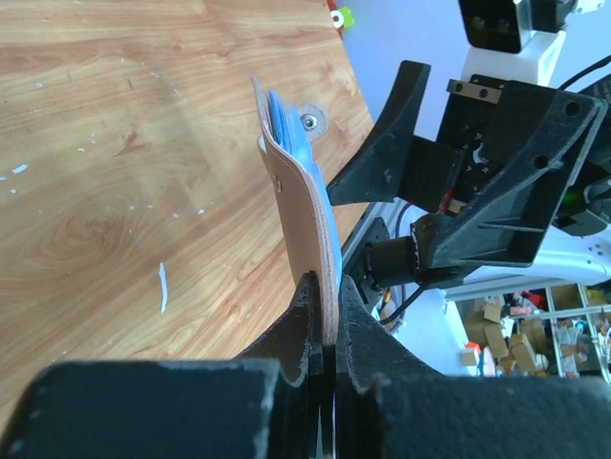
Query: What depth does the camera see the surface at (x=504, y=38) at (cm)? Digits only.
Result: 25.0
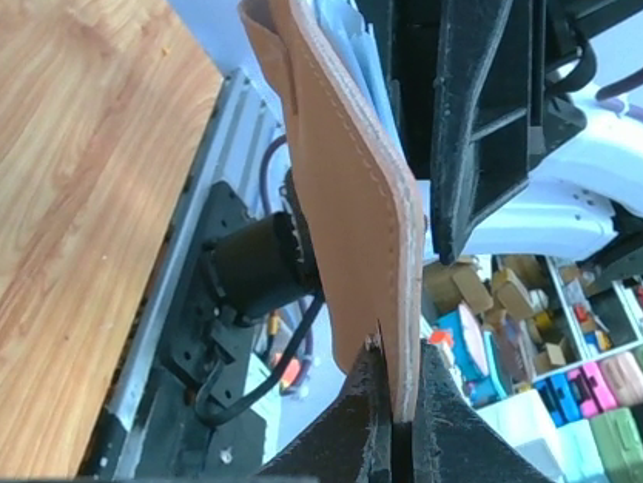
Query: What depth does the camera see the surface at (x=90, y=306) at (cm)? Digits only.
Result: 37.3
